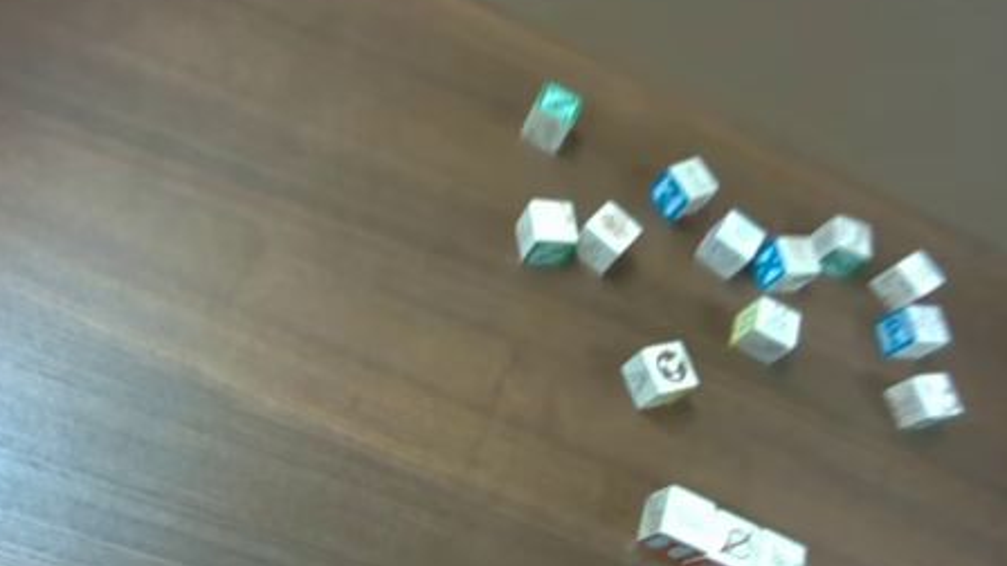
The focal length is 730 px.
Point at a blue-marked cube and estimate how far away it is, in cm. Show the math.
Pixel: (684, 189)
Edge pixels: (654, 204), (710, 176)
Size in the image = sqrt((710 - 654)^2 + (204 - 176)^2) = 63 px
Real size ≈ 4.2 cm
Depth = focal length * real size / size in the image = 730 * 4.2 / 63 = 48.7 cm
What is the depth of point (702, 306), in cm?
50.0
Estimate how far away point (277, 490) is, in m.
0.380
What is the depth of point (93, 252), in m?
0.406
